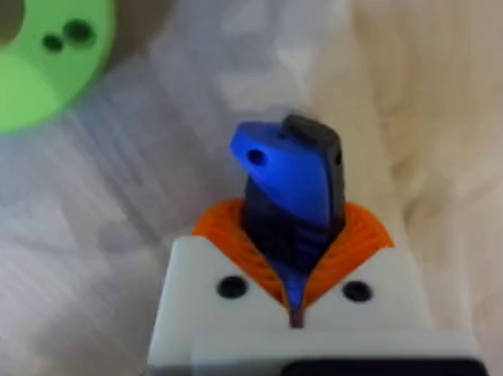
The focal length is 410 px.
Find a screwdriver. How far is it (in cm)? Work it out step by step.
Pixel: (289, 196)
Edge pixels: (244, 228), (344, 213)
Apparent size = √((344 - 244)² + (228 - 213)²) = 101 px
True size ≈ 4.2 cm
Distance from the camera = focal length × true size / apparent size = 410 × 4.2 / 101 = 17.0 cm
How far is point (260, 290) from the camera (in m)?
0.128
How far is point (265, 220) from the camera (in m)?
0.168
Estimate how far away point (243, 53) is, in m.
0.175
